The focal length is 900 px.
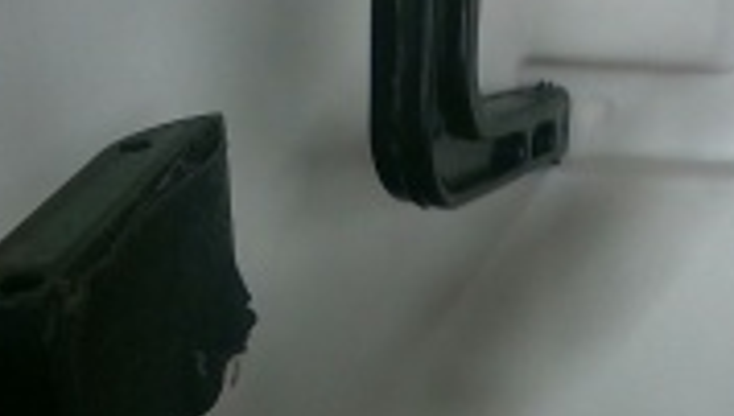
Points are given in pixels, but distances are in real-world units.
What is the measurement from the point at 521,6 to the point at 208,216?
5.7 centimetres

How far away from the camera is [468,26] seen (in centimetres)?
8.6

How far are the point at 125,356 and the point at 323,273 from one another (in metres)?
0.056

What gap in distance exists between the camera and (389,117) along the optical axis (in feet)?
0.275

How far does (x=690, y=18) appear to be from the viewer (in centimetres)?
12.5

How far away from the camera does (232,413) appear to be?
13.7cm

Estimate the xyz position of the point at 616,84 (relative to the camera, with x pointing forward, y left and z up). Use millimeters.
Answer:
(127, -37, 18)

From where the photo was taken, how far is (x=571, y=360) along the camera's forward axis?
0.440ft

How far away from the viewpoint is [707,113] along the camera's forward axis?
0.420ft

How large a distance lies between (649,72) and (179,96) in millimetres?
67

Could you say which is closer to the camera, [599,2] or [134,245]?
[134,245]

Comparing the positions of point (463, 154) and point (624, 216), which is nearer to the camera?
point (463, 154)

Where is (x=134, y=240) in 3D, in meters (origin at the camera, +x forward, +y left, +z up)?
(0.079, 0.019, -0.003)

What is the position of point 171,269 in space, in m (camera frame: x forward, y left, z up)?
(0.086, 0.018, -0.005)

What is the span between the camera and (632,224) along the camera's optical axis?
129 millimetres

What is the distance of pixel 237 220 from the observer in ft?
0.426

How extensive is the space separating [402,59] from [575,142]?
2.15 inches

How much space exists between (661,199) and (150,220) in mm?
78

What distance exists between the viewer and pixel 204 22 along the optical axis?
0.402 ft

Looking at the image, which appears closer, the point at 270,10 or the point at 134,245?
the point at 134,245
